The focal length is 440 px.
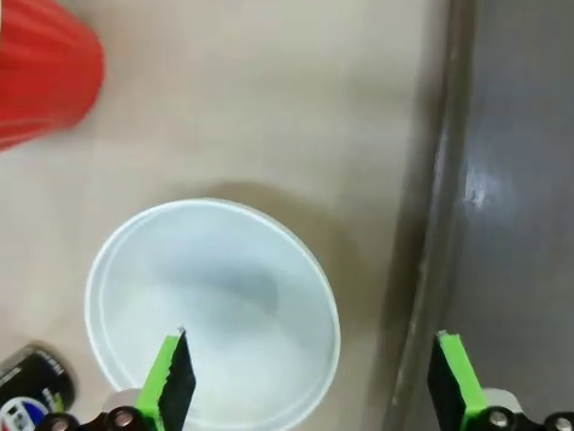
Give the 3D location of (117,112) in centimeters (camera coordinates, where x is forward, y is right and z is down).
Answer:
(21.3, -8.8, -5.3)

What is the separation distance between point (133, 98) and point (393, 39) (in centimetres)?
13.2

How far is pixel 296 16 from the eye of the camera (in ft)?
0.637

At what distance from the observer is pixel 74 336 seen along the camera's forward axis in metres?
0.240

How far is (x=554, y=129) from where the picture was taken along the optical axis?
0.186 m

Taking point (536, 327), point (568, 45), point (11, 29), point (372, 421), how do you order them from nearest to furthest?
point (11, 29), point (568, 45), point (536, 327), point (372, 421)

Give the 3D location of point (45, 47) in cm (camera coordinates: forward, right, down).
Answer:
(14.5, -9.5, -6.6)

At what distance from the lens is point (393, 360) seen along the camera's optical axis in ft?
0.715

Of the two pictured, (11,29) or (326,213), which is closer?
(11,29)

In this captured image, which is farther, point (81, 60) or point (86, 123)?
point (86, 123)

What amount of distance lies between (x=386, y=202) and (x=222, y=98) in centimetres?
9.3

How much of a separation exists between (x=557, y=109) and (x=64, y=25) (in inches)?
9.23

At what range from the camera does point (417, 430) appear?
0.731ft

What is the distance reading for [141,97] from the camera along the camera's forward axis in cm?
21.0

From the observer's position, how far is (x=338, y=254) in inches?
8.32

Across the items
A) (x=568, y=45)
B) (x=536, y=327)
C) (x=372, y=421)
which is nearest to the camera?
(x=568, y=45)

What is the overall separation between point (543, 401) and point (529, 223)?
4.38 inches

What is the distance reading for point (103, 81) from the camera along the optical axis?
21.1 cm

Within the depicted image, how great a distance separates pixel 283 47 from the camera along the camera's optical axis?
198mm

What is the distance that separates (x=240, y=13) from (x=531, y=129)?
0.152 m

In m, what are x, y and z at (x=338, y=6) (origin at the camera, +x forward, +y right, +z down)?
(0.191, 0.024, -0.099)

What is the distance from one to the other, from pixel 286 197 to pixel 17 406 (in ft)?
0.600

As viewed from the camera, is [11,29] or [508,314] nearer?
[11,29]
